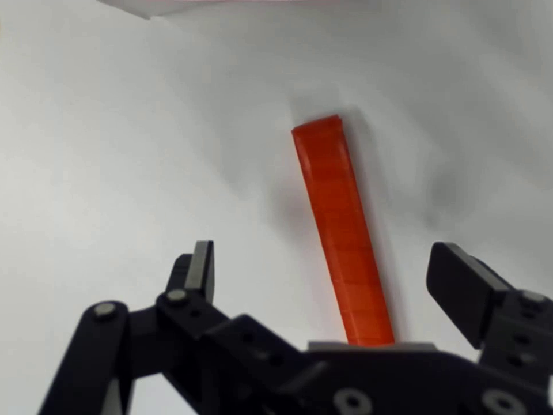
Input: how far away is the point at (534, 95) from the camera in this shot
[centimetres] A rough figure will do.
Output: ~17 centimetres
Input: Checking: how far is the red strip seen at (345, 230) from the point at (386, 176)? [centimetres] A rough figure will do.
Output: ~3 centimetres
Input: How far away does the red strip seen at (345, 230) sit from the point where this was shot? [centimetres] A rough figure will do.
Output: ~17 centimetres
